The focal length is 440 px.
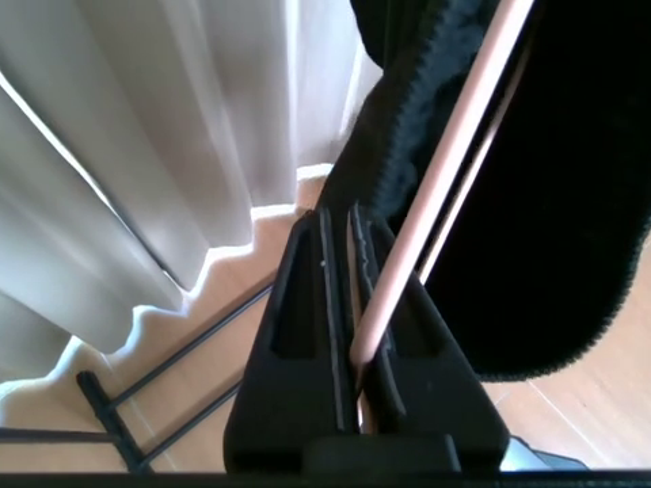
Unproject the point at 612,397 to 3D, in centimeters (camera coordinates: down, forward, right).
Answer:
(42.2, 122.4, 78.4)

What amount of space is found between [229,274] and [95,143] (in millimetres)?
694

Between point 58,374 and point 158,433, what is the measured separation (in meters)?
0.32

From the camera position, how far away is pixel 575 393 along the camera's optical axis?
122.6 centimetres

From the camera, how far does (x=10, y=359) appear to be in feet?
2.94

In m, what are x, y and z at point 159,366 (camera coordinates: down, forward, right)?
(0.336, 1.170, -0.454)

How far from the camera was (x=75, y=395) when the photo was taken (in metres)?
1.13

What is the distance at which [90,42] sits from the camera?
543mm

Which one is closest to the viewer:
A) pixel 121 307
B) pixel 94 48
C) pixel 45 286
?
pixel 94 48

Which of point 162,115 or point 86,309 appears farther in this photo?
point 86,309

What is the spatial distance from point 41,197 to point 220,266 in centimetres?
68.3

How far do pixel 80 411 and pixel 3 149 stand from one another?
0.83m

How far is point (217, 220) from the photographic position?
1.12 m

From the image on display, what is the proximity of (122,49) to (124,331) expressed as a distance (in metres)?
0.80

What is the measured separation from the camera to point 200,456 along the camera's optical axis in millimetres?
1094

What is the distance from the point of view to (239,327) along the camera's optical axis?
1233mm

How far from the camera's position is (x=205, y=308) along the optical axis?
1252 millimetres

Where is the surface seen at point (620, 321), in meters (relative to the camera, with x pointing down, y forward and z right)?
(0.230, 1.321, 0.867)

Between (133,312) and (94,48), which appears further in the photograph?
(133,312)

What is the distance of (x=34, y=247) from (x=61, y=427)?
64.4 centimetres

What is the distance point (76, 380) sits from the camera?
1.14 metres

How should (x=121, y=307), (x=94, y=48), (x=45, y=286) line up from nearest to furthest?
(x=94, y=48), (x=45, y=286), (x=121, y=307)
